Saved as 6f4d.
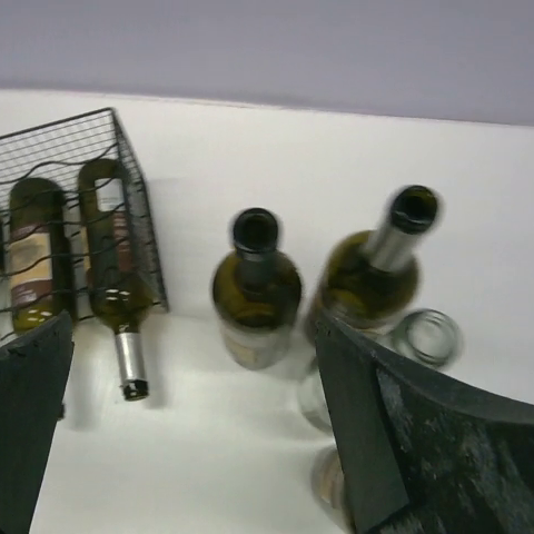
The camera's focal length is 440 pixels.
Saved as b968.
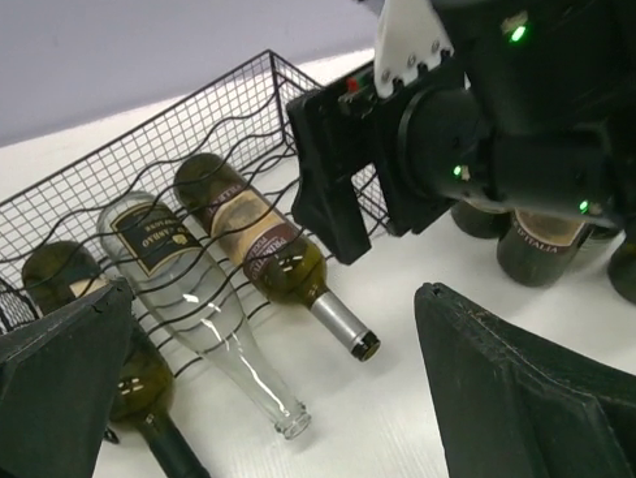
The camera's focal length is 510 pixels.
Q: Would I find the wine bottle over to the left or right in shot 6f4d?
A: Left
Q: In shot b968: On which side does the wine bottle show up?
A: Right
